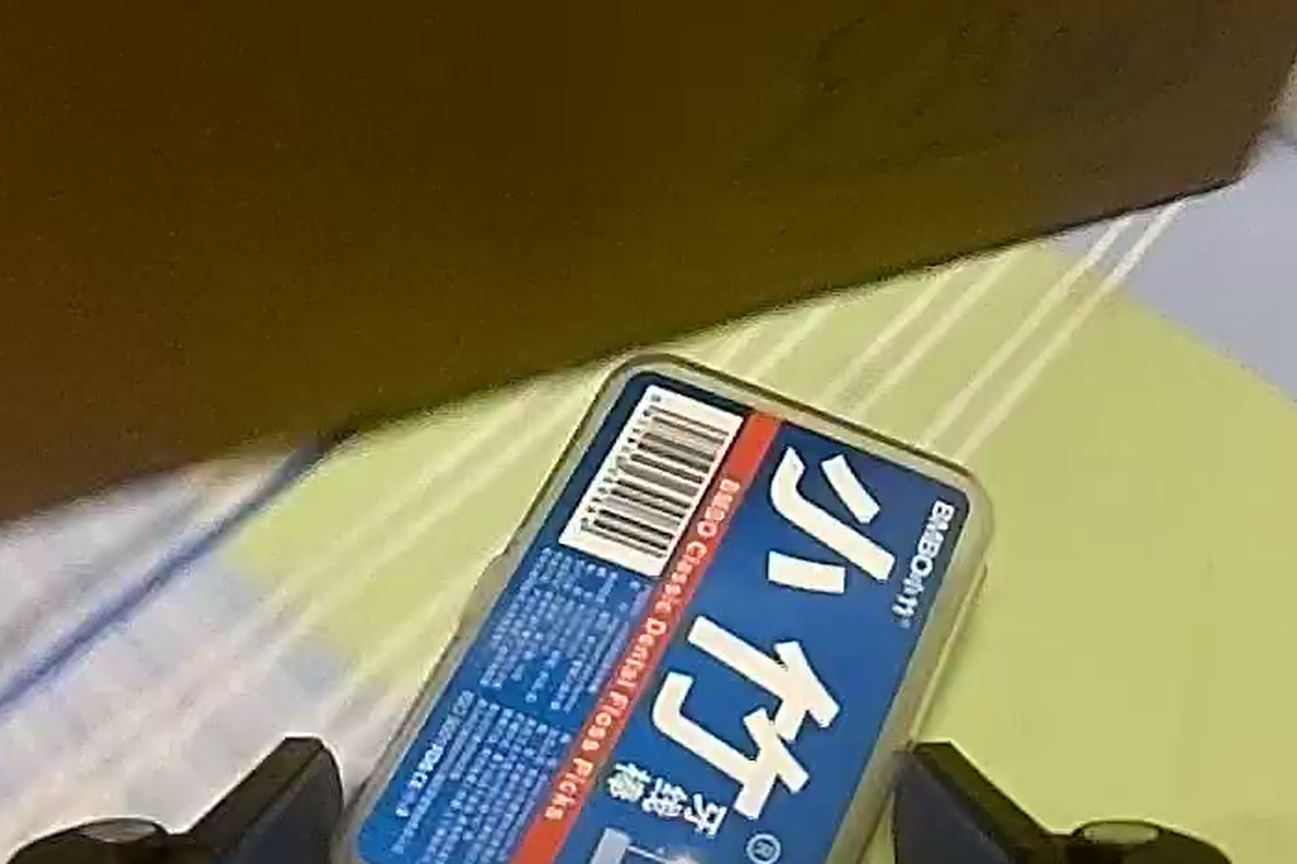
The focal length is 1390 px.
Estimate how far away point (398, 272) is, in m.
0.187
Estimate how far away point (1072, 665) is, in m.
0.197
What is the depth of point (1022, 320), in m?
0.239
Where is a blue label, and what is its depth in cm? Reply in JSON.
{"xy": [639, 759], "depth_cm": 14.1}
